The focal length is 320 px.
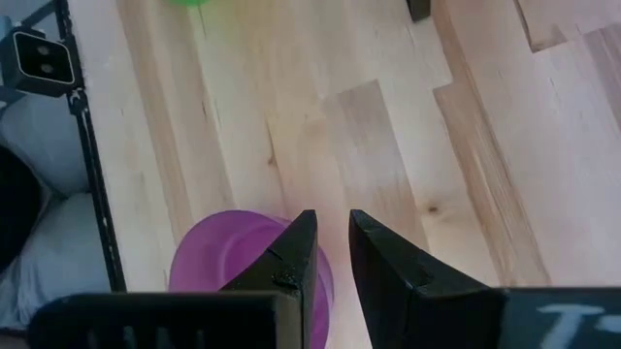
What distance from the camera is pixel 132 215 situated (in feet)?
1.015

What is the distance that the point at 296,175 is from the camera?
24.4cm

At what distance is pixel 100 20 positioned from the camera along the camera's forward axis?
1.025 feet

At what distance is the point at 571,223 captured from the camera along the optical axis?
17.8cm

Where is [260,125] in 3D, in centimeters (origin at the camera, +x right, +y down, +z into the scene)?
(-3.9, -4.0, 25.4)

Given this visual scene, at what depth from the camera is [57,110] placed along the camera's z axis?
595mm

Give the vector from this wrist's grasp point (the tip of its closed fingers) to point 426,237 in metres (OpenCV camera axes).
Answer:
(0.067, 0.022, 0.099)

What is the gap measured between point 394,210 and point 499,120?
0.279 ft

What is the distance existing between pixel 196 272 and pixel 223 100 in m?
0.140

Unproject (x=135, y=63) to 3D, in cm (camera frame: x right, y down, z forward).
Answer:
(-16.3, -10.6, 29.6)

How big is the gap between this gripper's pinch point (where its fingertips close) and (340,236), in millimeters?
126

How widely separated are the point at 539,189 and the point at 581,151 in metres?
0.029

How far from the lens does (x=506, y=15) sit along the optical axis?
0.189 metres

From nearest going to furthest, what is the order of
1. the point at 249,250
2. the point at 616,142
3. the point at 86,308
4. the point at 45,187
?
the point at 86,308 → the point at 616,142 → the point at 249,250 → the point at 45,187

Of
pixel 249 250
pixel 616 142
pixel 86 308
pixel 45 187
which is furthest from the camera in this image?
pixel 45 187

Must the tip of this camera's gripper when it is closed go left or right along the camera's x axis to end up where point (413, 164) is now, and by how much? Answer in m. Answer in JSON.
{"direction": "right", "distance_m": 0.060}

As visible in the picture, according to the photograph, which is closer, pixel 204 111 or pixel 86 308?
pixel 86 308

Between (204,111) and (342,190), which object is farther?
(204,111)

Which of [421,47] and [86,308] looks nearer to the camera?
[86,308]

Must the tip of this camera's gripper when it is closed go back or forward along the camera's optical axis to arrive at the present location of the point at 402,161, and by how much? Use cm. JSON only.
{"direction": "forward", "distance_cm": 10.4}

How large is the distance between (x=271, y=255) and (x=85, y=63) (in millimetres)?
357

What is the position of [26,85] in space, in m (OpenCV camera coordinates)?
(-0.256, -0.082, 0.284)

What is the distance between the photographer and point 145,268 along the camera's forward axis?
30.3cm

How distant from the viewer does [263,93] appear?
9.92 inches

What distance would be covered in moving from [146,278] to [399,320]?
30.2 cm

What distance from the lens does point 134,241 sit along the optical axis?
309 mm

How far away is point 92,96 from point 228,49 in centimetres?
16.4
